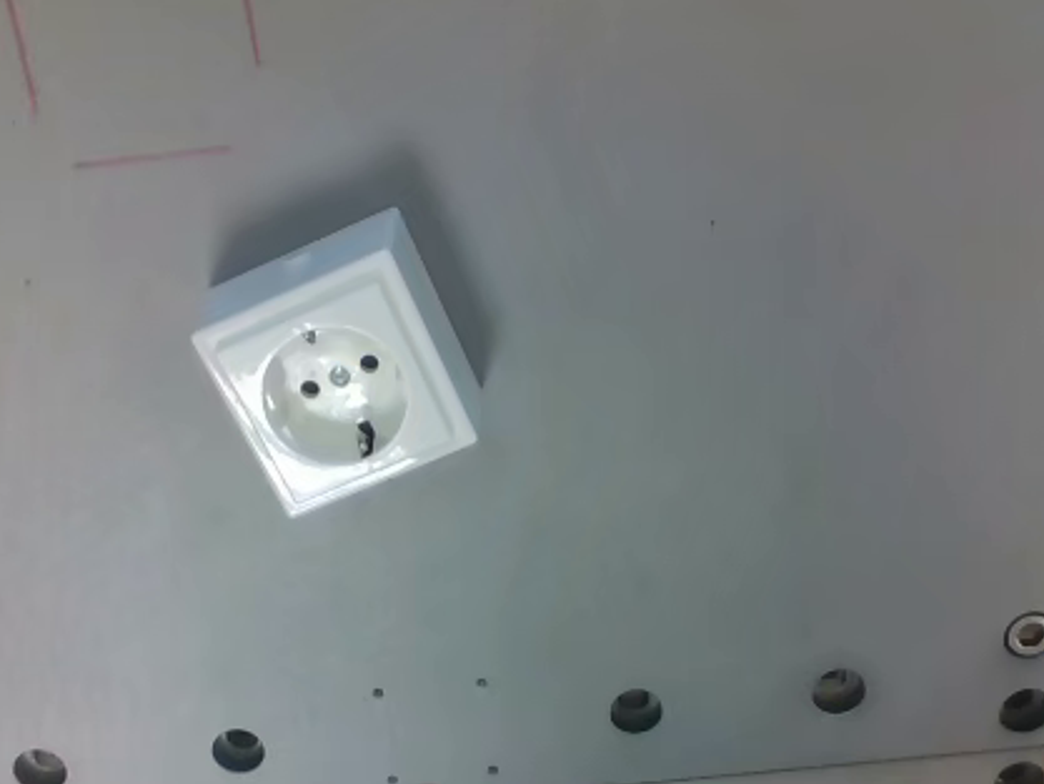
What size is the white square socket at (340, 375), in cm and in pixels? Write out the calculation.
True span ≈ 6.9 cm
Opposite edges: (288, 257), (387, 479)
Span in the image = √((387 − 288)² + (479 − 257)²) = 243 px
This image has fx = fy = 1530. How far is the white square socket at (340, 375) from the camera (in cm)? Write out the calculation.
Depth = focal length × true span ÷ span in the image = 1530 × 6.9 ÷ 243 = 43.4 cm
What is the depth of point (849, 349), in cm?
46.9
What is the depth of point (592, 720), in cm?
53.0
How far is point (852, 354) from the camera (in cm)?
47.0
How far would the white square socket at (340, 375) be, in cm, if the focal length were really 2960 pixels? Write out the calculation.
Depth = focal length × true span ÷ span in the image = 2960 × 6.9 ÷ 243 = 84.0 cm
